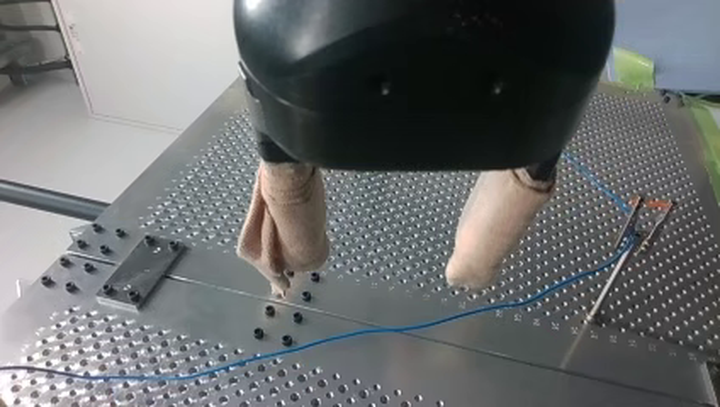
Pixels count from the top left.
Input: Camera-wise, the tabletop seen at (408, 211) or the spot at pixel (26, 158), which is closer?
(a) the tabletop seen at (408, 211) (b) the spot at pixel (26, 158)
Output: (a)
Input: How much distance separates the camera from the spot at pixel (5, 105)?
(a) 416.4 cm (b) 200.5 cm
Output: (b)
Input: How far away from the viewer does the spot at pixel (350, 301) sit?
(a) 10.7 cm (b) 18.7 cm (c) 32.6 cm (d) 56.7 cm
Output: (d)
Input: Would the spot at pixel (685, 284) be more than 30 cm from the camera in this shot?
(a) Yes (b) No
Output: (a)
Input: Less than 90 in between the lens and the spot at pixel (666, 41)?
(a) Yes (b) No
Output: (a)
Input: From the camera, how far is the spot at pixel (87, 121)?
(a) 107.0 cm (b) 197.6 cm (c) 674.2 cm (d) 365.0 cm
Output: (b)
